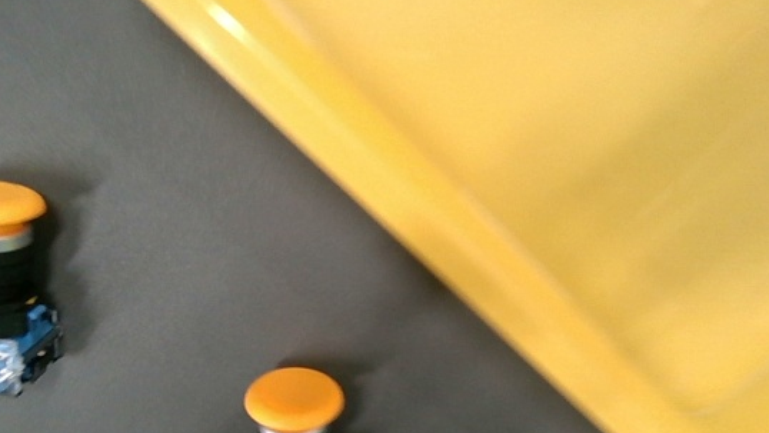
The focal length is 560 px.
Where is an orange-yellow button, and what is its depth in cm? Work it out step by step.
Location: (290, 399)
Endpoints: (245, 400), (343, 400)
Size in the image = 343 - 245 = 98 px
True size ≈ 4.0 cm
Distance = focal length · true size / size in the image = 560 · 4.0 / 98 = 22.9 cm
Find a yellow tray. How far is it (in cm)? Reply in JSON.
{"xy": [576, 120], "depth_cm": 20.5}
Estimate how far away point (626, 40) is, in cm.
19.6
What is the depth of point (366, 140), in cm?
18.6
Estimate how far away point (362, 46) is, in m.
0.196
